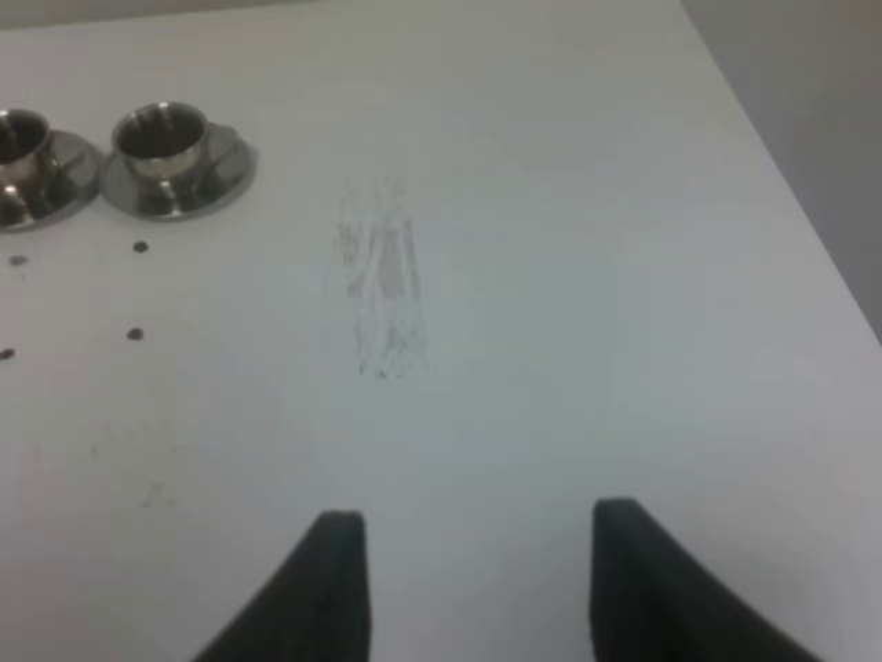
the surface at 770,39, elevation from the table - 1.7 cm
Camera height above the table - 34.7 cm
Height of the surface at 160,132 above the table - 2.7 cm
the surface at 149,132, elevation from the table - 2.9 cm
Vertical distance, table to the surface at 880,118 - 3.3 cm
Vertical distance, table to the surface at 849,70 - 3.9 cm
